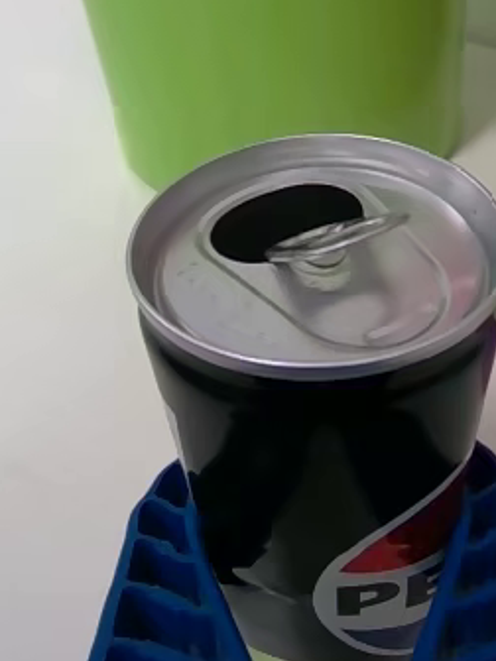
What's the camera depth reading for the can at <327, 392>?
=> 3.8 inches.
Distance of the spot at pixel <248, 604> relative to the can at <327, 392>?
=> 2.1 inches.
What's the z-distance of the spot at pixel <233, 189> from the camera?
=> 4.9 inches.
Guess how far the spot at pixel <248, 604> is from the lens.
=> 5.3 inches.
